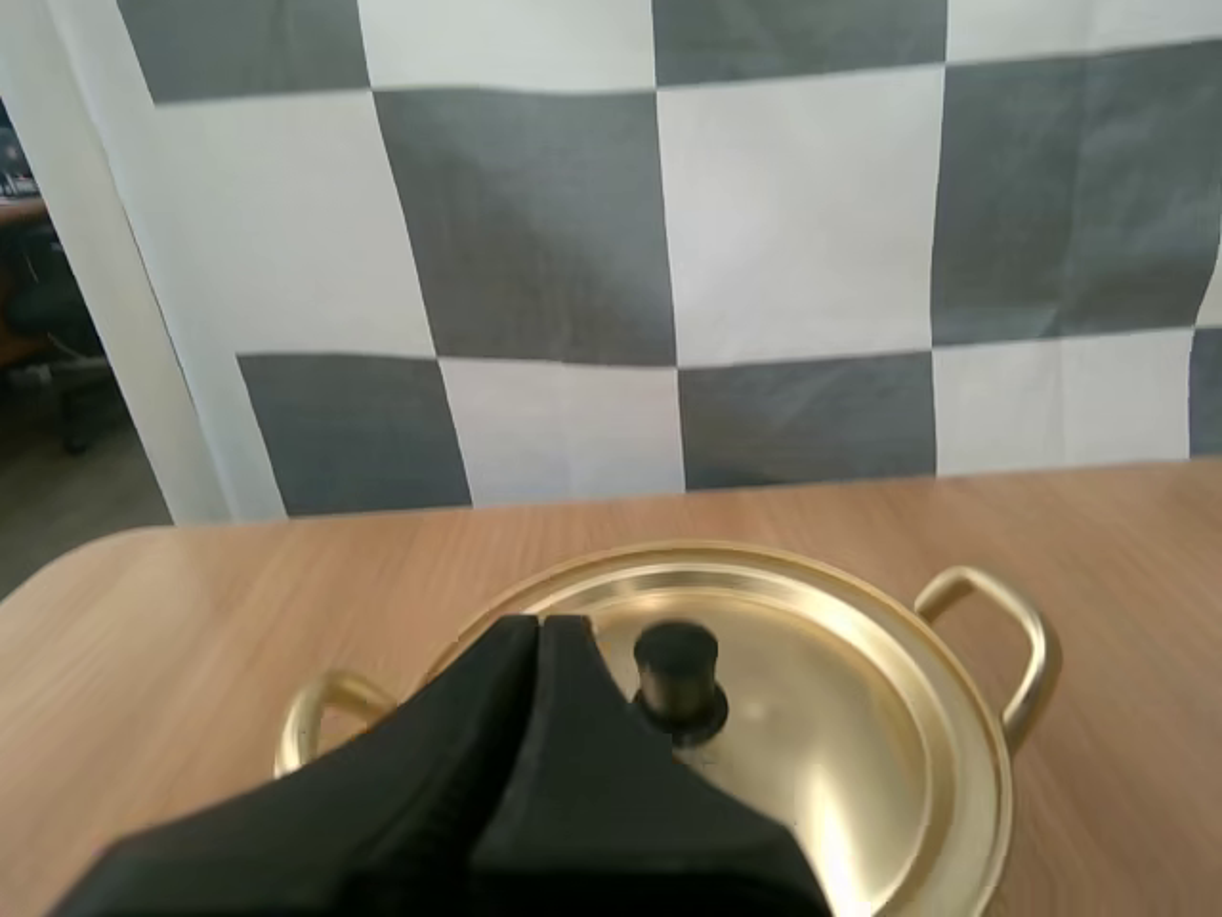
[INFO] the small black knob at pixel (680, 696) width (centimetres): 2.0
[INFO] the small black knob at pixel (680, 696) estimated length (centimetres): 3.2
